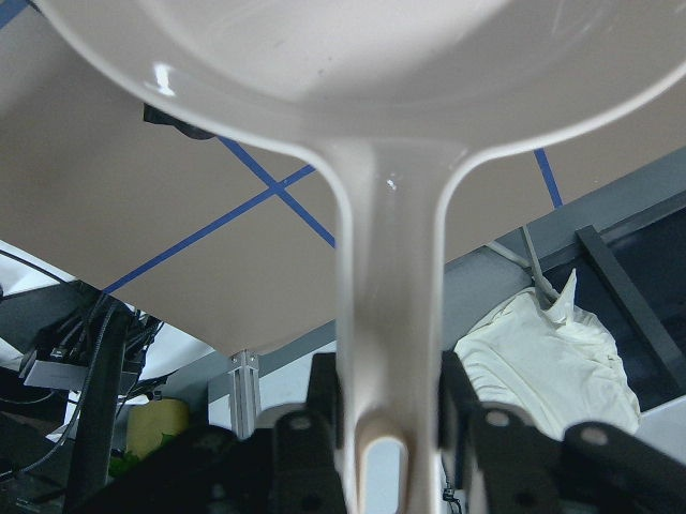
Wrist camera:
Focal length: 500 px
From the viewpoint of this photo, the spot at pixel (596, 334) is 54.3 in away.
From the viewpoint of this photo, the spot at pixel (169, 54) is 6.6 in away.
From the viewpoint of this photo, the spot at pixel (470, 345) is 59.0 in away.
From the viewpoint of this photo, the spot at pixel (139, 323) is 28.1 in away.
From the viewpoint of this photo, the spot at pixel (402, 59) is 7.4 in away.
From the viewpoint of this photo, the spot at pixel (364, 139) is 6.5 in away.
